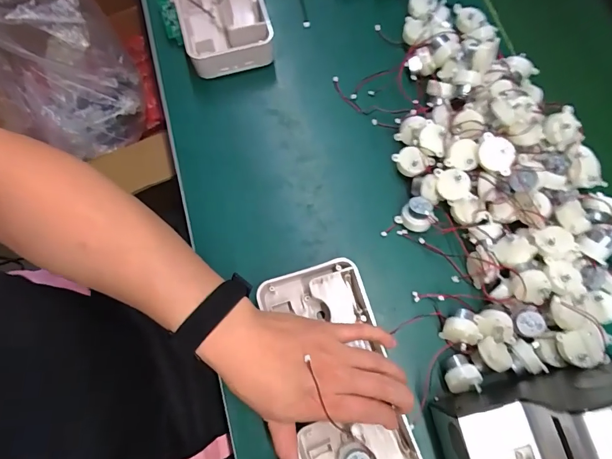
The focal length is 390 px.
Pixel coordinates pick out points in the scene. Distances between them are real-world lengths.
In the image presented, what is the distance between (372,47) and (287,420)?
43.0cm

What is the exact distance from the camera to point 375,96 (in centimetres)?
46.9

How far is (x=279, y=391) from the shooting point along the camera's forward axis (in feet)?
0.99

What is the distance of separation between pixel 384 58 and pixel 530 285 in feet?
1.02

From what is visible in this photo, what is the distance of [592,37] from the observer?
74.4 cm

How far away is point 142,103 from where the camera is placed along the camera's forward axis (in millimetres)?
901

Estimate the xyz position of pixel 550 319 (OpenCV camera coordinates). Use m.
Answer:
(0.238, 0.087, 0.374)

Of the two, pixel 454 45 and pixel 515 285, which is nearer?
pixel 515 285

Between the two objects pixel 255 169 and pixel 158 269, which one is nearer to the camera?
pixel 158 269

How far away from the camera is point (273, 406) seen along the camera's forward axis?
303mm

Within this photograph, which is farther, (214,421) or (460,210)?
(214,421)

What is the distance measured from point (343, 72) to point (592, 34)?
1.953ft

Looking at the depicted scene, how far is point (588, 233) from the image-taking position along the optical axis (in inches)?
15.09

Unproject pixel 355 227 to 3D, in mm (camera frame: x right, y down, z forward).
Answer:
(55, -3, 431)

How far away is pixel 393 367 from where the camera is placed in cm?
33.0

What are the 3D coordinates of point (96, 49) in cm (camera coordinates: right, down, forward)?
(-44.6, -38.5, 84.1)

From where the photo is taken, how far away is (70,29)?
753 mm

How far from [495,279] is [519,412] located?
12.9cm

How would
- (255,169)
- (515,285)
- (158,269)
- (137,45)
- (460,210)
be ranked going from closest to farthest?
(158,269)
(515,285)
(460,210)
(255,169)
(137,45)

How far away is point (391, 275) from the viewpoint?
41.3cm

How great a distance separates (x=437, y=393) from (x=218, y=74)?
16.87 inches

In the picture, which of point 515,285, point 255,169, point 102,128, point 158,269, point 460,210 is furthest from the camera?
point 102,128

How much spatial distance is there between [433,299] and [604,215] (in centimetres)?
20.3
